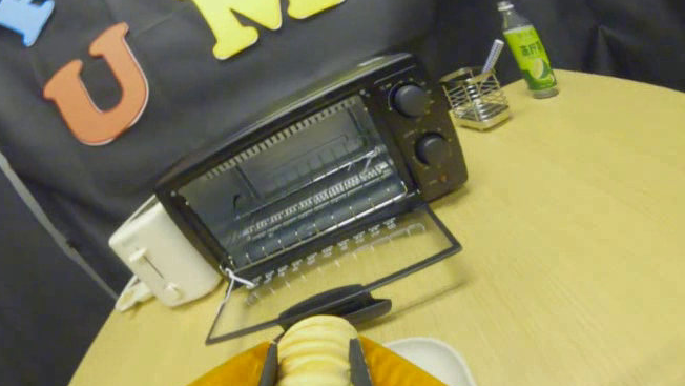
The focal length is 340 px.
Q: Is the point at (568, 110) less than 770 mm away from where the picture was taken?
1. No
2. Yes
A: 2
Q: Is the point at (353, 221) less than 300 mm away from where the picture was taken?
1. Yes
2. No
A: 2
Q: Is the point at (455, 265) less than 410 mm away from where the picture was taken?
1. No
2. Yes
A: 2
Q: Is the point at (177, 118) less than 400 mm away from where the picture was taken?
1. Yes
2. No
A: 2
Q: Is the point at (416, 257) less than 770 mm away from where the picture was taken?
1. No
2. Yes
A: 2
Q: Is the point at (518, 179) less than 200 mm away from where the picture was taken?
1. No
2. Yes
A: 1
